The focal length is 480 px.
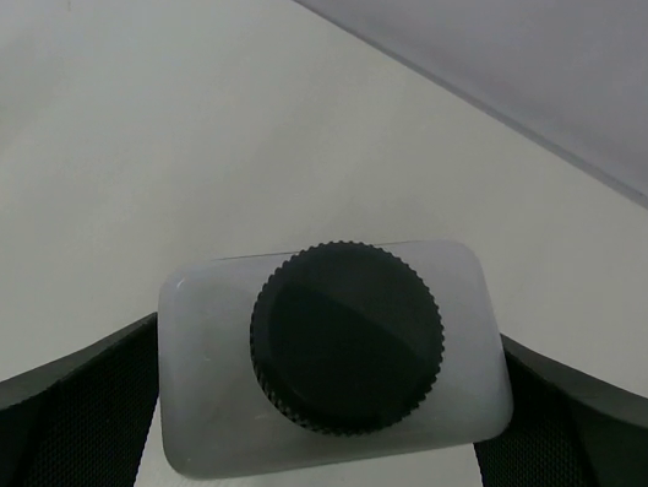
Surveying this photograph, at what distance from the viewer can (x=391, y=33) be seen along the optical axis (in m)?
0.336

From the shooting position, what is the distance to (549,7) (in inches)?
10.42

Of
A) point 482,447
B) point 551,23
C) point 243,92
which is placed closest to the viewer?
point 482,447

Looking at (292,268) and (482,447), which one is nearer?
(292,268)

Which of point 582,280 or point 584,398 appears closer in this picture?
point 584,398

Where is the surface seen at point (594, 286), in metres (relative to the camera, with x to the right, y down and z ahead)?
(0.166, 0.026, 0.294)

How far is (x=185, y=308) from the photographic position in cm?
10.3

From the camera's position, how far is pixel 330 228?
290 millimetres

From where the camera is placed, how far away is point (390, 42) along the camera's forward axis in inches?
13.45

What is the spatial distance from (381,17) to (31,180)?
24.8cm

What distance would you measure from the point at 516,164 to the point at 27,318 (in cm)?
31.1

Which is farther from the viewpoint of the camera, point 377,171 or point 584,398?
point 377,171

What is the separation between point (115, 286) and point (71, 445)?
0.187 meters

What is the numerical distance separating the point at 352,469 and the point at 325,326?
182 millimetres

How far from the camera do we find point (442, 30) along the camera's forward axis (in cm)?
31.2

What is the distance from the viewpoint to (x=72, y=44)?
1.064 ft

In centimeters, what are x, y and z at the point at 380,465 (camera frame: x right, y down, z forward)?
(2.9, 11.5, 24.2)

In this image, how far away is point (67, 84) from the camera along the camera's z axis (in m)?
0.312

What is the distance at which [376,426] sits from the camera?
8.5cm

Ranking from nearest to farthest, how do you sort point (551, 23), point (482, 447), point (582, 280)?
point (482, 447), point (551, 23), point (582, 280)

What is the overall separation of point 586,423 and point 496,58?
279mm

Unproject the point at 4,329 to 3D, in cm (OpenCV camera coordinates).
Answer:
(-17.1, 4.6, 24.9)

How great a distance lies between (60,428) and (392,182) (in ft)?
0.823
